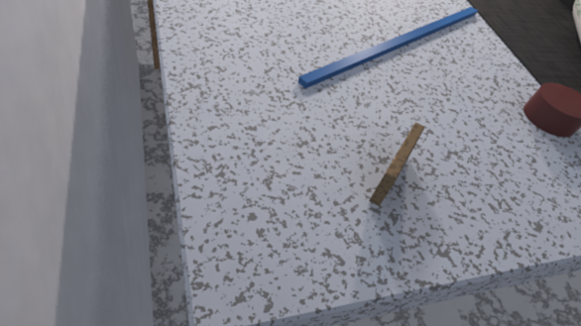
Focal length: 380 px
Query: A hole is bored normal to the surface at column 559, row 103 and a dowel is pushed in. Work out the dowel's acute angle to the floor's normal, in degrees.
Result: 1
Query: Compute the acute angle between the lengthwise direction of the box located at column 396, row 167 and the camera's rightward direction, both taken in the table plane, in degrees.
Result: 59
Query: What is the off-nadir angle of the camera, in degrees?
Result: 42
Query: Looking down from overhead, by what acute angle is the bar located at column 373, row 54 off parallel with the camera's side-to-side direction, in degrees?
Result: 41
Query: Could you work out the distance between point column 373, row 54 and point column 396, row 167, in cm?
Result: 15
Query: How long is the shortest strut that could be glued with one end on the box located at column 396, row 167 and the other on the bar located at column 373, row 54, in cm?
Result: 8
